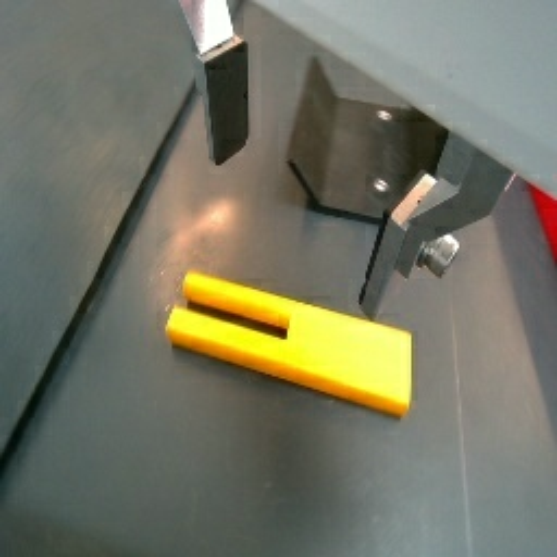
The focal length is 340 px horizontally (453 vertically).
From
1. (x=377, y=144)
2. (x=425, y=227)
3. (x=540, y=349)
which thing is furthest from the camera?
(x=377, y=144)

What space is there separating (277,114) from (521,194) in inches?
8.92

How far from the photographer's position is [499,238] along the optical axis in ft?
0.88

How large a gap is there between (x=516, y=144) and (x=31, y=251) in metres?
0.25

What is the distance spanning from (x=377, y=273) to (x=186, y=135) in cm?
25.9

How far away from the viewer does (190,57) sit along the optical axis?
35.9cm

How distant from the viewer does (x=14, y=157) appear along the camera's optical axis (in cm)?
22.1

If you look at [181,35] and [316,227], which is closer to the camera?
[316,227]

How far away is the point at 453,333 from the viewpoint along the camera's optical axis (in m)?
0.23

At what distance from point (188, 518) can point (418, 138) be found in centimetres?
29.3

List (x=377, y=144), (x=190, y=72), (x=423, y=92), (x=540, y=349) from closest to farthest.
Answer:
(x=423, y=92) → (x=540, y=349) → (x=377, y=144) → (x=190, y=72)

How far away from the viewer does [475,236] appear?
0.883 feet

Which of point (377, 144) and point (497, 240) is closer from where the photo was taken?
point (497, 240)

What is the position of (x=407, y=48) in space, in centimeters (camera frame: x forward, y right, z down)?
(6.4, 2.6, -3.3)

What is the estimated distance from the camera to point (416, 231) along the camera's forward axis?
105 millimetres

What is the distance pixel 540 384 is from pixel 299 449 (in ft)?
0.51

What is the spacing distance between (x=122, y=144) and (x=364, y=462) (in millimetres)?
254

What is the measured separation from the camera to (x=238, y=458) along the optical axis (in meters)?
0.19

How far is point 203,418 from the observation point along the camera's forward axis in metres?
0.20

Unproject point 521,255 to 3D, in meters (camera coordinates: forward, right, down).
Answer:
(0.259, 0.192, -0.015)

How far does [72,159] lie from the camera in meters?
0.25

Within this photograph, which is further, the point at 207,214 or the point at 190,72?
the point at 190,72

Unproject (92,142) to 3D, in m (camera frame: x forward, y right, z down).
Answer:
(0.261, -0.139, -0.080)
